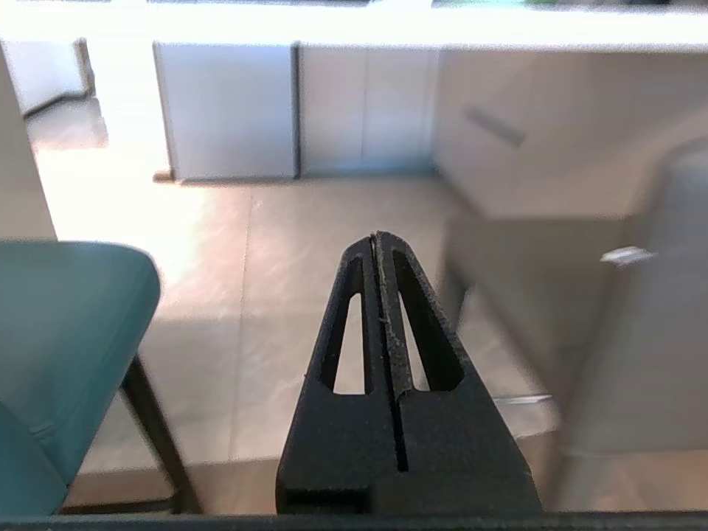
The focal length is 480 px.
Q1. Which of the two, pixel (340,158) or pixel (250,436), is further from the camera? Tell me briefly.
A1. Of the two, pixel (340,158) and pixel (250,436), the farther is pixel (340,158).

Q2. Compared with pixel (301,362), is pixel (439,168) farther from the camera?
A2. yes

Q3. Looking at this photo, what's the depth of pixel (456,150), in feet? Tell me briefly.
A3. Looking through the camera, pixel (456,150) is about 7.2 ft away.

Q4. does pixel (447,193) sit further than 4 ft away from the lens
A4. yes

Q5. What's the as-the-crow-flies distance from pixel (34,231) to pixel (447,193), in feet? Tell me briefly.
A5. Measured point to point, pixel (34,231) and pixel (447,193) are 5.7 ft apart.

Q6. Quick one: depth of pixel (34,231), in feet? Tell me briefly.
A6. Pixel (34,231) appears at a camera distance of 3.8 ft.

